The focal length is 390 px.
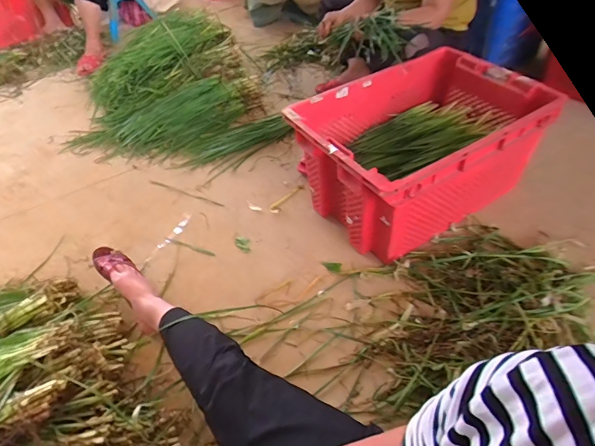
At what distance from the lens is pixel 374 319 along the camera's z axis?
0.936m

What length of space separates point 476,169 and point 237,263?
2.208 feet

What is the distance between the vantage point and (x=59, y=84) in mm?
1848

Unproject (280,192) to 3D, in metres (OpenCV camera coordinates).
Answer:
(-0.054, -0.099, 1.255)

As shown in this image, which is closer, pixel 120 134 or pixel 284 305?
pixel 284 305

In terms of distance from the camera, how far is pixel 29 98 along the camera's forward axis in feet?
5.813

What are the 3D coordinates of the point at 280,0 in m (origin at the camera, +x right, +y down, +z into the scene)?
(-0.089, -1.182, 2.079)

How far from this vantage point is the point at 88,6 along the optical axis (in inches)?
72.53

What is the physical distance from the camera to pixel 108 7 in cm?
213.2

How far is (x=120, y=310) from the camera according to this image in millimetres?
981

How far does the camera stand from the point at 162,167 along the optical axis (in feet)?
4.473

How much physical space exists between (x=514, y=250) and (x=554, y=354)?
0.896m

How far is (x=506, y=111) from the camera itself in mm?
1098

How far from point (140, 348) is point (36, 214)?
63.2 centimetres

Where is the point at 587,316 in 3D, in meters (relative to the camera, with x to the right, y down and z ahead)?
(0.654, 0.210, 0.883)

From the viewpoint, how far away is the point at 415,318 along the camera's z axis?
0.912 meters

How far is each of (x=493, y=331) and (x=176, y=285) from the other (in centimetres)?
76.7

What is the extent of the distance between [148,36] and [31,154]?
0.665 m

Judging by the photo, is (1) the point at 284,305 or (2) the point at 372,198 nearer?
(2) the point at 372,198

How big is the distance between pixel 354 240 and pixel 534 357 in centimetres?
81.2

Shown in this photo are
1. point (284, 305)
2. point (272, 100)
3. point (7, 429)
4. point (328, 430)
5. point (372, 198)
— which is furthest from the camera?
point (272, 100)

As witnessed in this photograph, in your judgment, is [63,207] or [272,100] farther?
[272,100]

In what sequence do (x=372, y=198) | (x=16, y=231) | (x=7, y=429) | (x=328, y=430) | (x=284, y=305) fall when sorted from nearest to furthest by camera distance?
1. (x=328, y=430)
2. (x=7, y=429)
3. (x=372, y=198)
4. (x=284, y=305)
5. (x=16, y=231)
